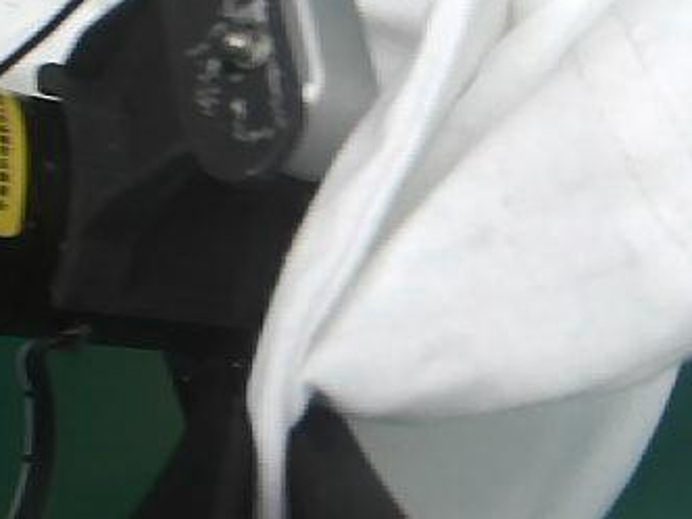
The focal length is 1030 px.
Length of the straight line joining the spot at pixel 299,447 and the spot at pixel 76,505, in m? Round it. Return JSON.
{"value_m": 0.31}
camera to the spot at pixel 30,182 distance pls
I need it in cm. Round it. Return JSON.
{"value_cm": 19}
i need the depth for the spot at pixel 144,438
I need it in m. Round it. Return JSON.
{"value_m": 0.38}
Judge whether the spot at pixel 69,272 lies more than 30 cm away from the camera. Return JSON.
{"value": false}
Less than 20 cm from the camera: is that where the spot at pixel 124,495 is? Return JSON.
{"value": false}
